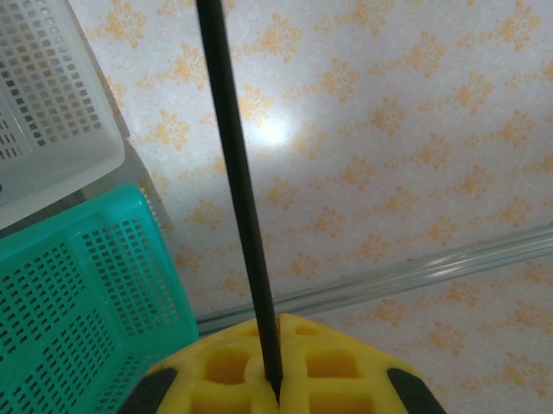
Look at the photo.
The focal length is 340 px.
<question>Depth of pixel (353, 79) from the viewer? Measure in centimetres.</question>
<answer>46.4 cm</answer>
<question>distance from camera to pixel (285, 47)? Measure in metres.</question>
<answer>0.444 m</answer>
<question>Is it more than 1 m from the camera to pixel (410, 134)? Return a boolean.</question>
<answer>false</answer>
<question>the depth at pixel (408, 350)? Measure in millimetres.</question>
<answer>482 mm</answer>
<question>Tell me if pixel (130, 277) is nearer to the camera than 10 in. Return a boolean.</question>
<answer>false</answer>
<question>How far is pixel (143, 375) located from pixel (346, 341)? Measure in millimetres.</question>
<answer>455 mm</answer>
